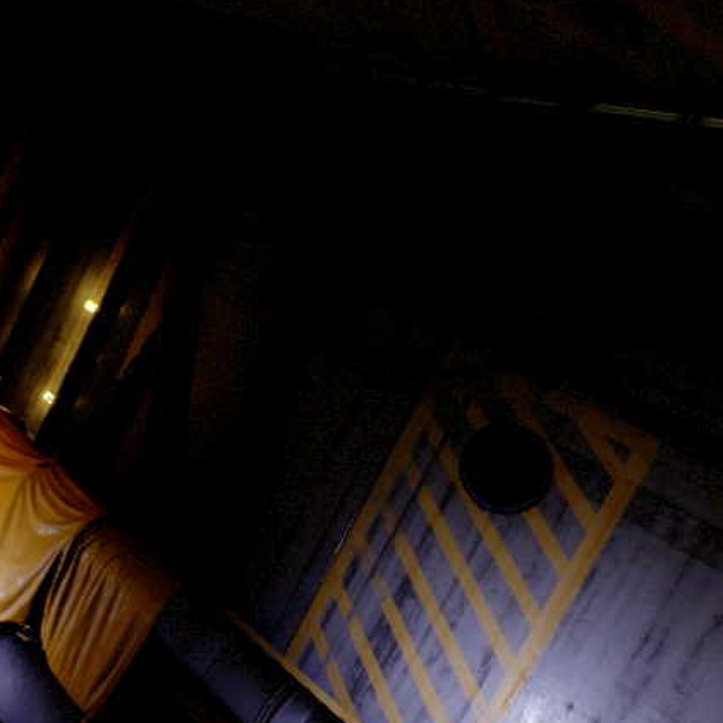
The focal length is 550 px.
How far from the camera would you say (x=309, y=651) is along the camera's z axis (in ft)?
17.6

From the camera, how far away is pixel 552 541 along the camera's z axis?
4623 mm

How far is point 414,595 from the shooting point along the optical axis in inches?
198

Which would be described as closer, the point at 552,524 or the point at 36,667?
the point at 552,524

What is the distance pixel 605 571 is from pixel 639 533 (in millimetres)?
425

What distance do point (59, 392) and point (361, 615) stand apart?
16.0 feet

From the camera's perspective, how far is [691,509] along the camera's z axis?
167 inches

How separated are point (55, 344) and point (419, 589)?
6075 millimetres

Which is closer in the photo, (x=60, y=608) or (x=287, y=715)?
(x=287, y=715)

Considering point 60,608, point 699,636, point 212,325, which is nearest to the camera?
point 699,636

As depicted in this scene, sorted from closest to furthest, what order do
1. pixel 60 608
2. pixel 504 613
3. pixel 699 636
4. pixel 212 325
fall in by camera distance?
pixel 699 636, pixel 504 613, pixel 60 608, pixel 212 325

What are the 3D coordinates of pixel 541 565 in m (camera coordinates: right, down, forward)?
(1.59, 1.81, 4.62)

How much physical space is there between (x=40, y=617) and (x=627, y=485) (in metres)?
5.93

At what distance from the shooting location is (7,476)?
5.82 metres

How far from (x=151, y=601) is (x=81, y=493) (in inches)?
60.4

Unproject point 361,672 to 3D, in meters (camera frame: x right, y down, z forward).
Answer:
(0.01, 3.03, 5.09)

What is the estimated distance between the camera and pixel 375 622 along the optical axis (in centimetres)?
514

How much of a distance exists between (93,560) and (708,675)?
535 cm

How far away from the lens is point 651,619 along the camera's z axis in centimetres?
418

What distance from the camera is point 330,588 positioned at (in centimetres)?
541

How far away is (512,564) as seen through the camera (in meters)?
4.72

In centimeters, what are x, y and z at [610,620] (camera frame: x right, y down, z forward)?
(207, 216, 430)
